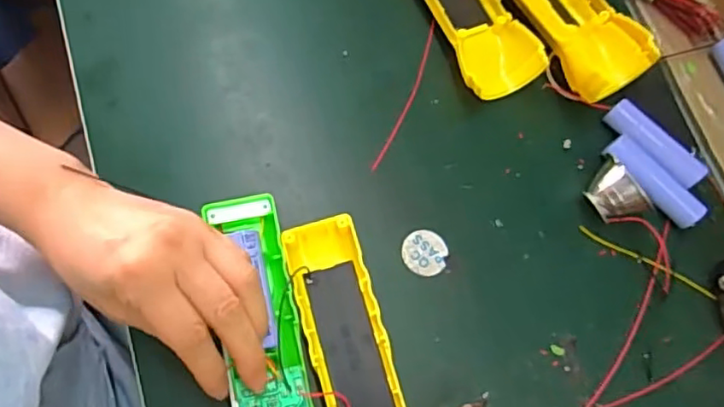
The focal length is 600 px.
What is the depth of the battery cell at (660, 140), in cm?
37.1
